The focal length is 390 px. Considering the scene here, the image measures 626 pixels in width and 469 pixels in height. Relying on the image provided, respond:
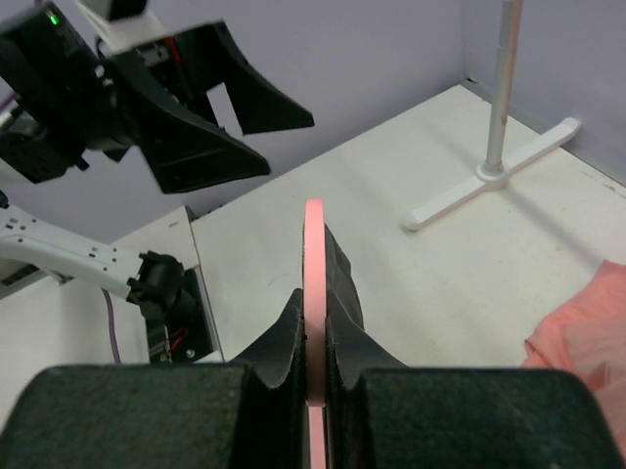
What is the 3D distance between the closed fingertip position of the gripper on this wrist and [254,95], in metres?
0.24

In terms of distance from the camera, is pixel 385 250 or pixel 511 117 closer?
pixel 385 250

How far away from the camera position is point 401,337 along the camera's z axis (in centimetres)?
56.6

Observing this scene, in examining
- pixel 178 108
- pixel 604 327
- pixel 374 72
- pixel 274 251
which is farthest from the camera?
pixel 374 72

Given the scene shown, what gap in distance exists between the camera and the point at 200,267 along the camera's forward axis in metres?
0.77

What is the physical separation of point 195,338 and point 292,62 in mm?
557

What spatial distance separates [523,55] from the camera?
0.73 meters

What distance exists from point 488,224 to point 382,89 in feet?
1.39

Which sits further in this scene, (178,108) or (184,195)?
(184,195)

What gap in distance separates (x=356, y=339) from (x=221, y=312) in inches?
24.80

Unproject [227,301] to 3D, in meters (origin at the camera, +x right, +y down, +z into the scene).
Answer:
(-0.169, 0.111, 0.698)

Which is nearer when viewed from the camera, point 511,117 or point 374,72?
point 511,117

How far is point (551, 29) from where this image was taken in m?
0.65

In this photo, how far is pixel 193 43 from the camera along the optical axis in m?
0.30

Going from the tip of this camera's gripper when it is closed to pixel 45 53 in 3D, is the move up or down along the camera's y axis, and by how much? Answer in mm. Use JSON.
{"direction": "up", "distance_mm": 160}

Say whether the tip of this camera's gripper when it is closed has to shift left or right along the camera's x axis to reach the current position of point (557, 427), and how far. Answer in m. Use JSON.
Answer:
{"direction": "right", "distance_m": 0.021}

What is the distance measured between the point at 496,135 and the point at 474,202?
123mm

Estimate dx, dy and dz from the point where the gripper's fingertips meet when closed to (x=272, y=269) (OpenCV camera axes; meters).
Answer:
(-0.088, 0.035, 0.565)

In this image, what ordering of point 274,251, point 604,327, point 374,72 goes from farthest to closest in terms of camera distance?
1. point 374,72
2. point 274,251
3. point 604,327

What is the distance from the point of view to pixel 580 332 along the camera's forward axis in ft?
1.50

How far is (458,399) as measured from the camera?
0.107 ft

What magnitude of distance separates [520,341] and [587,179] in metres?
0.32

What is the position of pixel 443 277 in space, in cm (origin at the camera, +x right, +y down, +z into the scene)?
(19.3, 5.9, 60.5)

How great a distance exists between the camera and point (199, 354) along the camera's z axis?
24.97 inches

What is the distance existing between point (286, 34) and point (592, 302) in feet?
2.19

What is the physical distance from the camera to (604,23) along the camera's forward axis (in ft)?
1.85

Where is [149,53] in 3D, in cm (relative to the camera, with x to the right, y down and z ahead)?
(-12.7, -13.9, 28.2)
